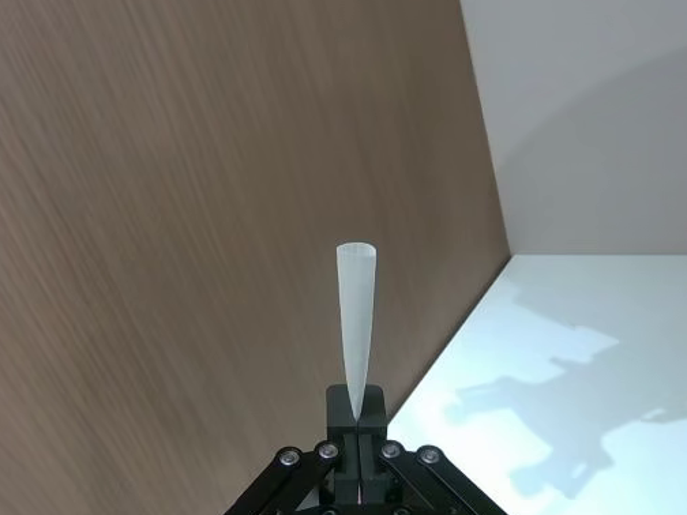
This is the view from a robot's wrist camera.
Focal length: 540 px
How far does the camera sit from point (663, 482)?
Roughly 0.412 m.

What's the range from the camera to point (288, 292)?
Roughly 0.456 m.

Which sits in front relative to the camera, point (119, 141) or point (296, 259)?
Point (119, 141).

